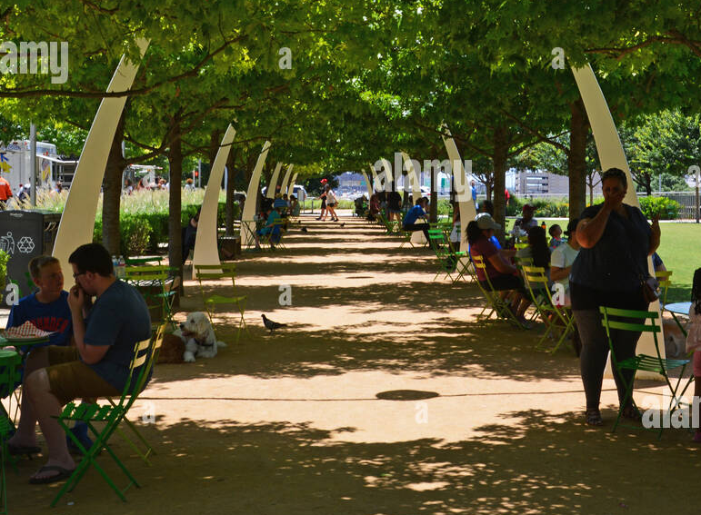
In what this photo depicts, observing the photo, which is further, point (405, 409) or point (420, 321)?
point (420, 321)

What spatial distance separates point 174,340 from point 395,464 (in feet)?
17.2

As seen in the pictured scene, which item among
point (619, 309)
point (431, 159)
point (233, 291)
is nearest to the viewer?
point (619, 309)

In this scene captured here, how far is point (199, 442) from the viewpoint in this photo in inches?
314

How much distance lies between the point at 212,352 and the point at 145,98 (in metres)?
5.71

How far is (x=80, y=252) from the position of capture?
680cm

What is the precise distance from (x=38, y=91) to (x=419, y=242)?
27.3 m

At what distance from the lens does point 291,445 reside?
7841 mm

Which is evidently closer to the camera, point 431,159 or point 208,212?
point 208,212

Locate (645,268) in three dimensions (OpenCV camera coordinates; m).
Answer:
(2.47, 0.09, 8.68)

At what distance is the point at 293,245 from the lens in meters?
36.2

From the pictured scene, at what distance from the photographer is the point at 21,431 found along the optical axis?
7.37 meters

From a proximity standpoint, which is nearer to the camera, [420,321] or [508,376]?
[508,376]

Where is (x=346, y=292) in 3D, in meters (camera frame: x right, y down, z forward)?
(-0.06, 0.65, 19.88)

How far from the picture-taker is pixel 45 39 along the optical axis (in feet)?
33.6

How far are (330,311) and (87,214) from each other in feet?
17.4

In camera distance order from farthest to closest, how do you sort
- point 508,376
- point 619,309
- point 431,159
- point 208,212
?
1. point 431,159
2. point 208,212
3. point 508,376
4. point 619,309

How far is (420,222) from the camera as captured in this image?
3384 cm

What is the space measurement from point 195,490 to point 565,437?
2899 millimetres

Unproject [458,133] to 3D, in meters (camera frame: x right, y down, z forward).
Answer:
(2.55, -2.92, 24.65)

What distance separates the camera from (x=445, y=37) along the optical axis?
12010mm

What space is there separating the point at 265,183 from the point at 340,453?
64706 millimetres

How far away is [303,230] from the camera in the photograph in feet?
157
